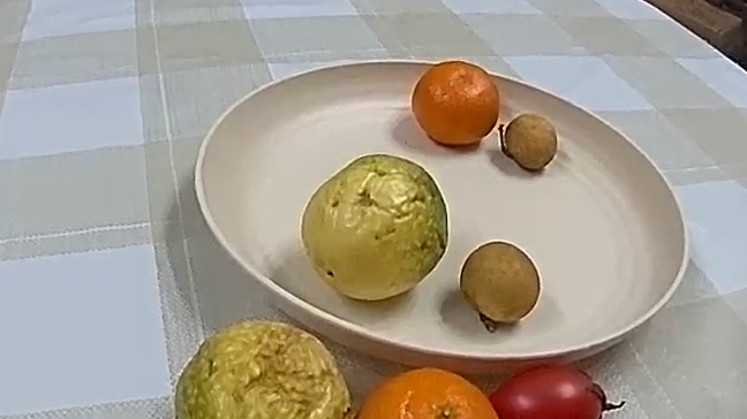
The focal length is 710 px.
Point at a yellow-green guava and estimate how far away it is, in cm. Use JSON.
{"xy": [376, 226], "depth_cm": 26.4}
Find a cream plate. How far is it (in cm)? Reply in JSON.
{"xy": [627, 208], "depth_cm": 35.2}
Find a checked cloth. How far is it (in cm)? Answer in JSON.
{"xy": [74, 335], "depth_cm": 27.6}
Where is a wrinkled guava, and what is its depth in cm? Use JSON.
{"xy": [261, 406], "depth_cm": 19.9}
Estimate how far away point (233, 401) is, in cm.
19.9
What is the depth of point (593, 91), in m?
0.488
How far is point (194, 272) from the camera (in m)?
0.313
